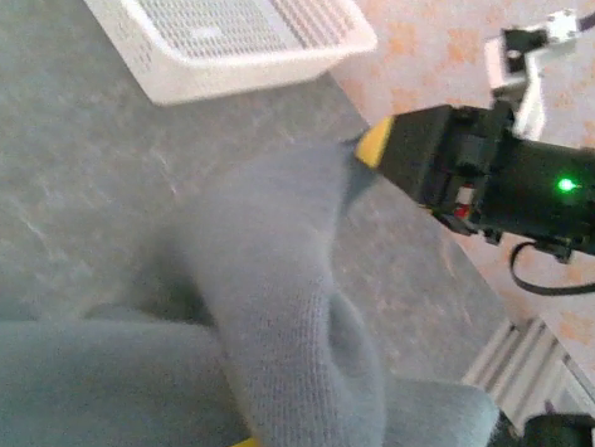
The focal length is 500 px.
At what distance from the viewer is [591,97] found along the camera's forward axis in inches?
23.76

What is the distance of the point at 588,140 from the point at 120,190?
56.5 cm

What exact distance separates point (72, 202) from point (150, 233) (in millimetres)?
71

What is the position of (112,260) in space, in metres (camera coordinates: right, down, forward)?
(-0.160, 0.032, 0.434)

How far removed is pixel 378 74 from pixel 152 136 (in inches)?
15.87

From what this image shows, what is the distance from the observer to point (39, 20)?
52.4 cm

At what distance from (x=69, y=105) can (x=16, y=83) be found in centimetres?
4.7

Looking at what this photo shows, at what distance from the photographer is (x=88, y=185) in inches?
18.05

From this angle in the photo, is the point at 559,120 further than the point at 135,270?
Yes

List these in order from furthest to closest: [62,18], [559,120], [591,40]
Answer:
[559,120] → [591,40] → [62,18]

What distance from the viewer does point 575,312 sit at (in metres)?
0.703

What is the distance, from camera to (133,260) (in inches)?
17.54

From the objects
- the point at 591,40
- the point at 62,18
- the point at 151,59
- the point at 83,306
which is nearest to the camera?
the point at 83,306

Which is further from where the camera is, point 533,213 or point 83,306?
point 83,306

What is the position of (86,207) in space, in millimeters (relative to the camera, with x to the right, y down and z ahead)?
(-187, -14, 447)

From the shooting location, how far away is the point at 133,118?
0.525m

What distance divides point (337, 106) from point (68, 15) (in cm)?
36.0

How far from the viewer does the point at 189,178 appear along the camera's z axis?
52.3cm

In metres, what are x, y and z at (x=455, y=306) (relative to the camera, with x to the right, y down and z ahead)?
(0.213, 0.111, 0.651)

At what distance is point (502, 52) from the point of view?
29.4 centimetres

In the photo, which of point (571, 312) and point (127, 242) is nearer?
point (127, 242)

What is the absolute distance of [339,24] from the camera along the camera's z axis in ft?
2.272

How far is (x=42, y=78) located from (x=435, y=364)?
521 millimetres
